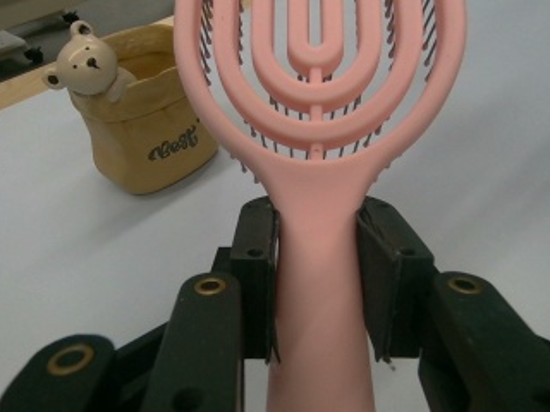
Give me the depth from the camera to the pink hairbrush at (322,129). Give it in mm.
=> 82 mm.
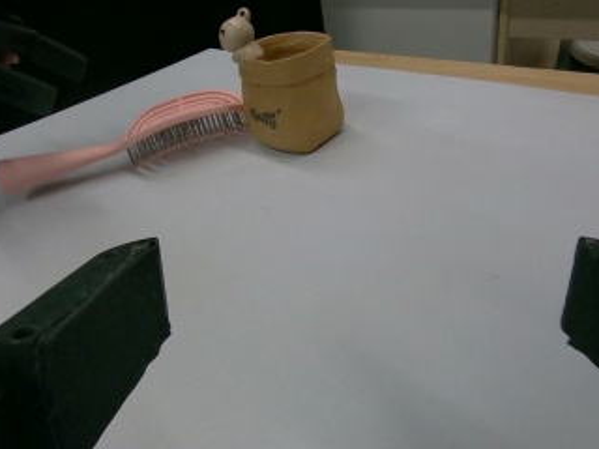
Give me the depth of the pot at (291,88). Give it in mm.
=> 298 mm.
